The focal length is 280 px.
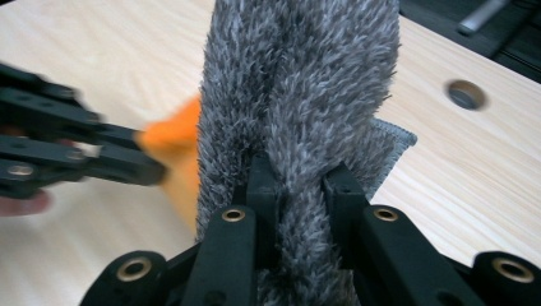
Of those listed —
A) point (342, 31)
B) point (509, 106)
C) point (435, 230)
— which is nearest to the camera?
point (342, 31)

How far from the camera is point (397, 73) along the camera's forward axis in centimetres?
35.1

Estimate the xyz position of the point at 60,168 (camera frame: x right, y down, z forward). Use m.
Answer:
(-0.117, 0.008, 0.154)

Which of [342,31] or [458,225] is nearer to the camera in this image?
[342,31]

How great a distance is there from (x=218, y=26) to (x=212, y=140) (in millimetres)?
36

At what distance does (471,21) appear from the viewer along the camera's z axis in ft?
4.480

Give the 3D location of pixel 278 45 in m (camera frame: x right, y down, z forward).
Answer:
(0.003, -0.033, 0.084)

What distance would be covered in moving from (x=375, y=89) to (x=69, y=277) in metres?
0.261

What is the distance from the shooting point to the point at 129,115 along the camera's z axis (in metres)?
0.299

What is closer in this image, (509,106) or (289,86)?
(289,86)

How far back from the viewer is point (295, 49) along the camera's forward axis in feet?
0.271

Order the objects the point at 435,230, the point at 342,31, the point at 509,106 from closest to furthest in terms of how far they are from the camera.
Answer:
the point at 342,31 → the point at 435,230 → the point at 509,106

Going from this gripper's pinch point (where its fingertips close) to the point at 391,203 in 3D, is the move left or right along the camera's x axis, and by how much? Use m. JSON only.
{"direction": "right", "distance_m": 0.106}

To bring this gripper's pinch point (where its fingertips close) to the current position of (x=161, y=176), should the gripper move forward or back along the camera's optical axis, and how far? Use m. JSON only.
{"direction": "forward", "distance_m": 0.066}

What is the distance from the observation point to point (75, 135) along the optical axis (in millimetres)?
182

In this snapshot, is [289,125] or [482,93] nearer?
[289,125]

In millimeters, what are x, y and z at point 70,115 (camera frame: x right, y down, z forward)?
(-127, -25, 176)

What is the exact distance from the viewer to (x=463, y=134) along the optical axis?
1.002 feet

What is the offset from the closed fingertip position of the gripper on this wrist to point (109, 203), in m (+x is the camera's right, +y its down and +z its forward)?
(-0.154, 0.037, 0.137)

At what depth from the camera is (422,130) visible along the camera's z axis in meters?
0.305

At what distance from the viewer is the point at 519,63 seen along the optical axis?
122.1 centimetres

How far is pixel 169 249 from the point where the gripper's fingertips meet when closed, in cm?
16.9

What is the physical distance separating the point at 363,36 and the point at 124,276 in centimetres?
8.4

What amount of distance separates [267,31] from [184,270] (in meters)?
0.069

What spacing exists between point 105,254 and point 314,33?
0.791 feet

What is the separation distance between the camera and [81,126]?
0.585 feet

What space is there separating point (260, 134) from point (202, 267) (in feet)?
0.162
